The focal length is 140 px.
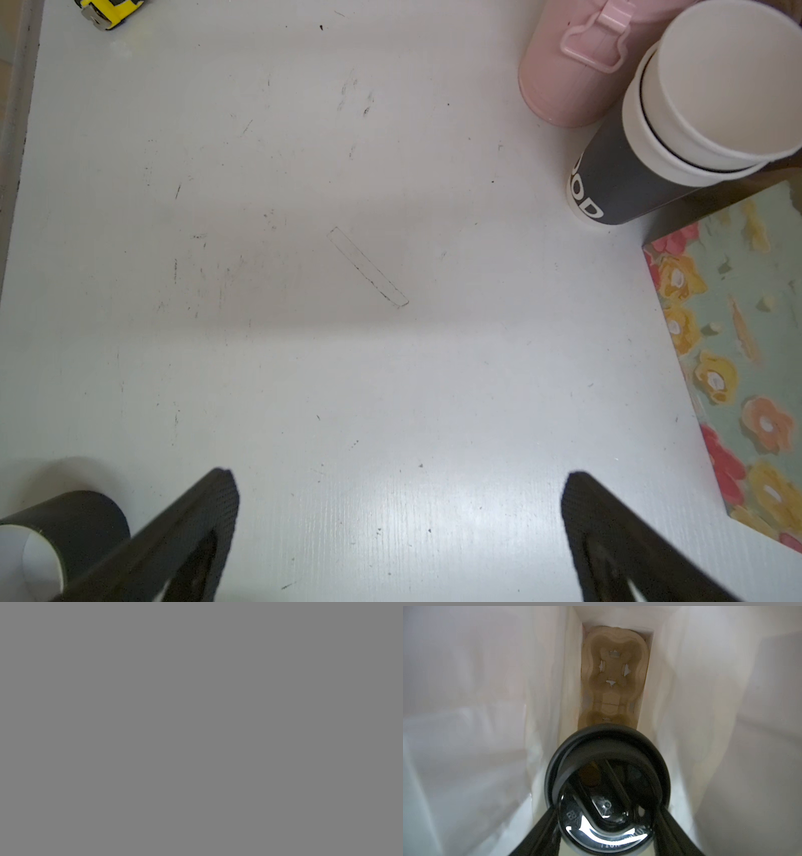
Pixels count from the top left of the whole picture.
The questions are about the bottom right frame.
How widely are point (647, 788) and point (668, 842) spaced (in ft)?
0.085

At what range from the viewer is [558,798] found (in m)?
0.084

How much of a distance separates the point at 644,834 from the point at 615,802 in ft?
0.085

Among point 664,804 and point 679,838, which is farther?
point 664,804

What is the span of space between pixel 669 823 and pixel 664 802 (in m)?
0.020

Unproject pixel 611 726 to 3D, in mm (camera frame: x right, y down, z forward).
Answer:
(4, -1, 91)

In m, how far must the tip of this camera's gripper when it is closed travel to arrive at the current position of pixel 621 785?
0.022

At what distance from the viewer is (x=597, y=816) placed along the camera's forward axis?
0.086m

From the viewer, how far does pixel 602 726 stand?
91 millimetres

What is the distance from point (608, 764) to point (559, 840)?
0.183 ft

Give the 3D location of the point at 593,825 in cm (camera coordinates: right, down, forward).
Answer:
(-0.7, 5.5, 8.5)

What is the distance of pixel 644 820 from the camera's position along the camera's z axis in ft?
0.287

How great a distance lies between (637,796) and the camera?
88 mm

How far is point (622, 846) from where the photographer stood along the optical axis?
0.284 feet

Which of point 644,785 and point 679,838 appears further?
point 644,785

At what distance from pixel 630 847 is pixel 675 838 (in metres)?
0.035

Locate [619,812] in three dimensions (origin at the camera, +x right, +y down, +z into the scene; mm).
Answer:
(9, 49, 88)

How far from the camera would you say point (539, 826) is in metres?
0.071

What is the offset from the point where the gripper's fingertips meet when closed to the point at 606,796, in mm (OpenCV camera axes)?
(0, -11, -8)

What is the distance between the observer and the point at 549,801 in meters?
0.092

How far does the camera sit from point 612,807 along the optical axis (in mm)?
88
